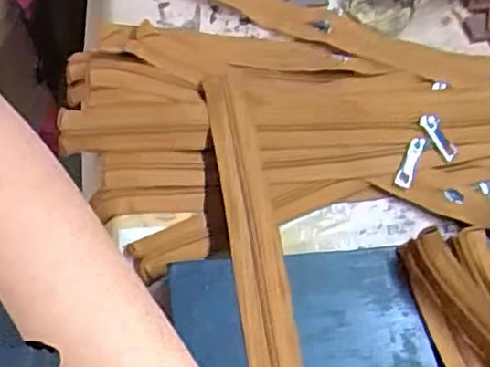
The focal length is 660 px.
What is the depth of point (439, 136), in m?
0.438
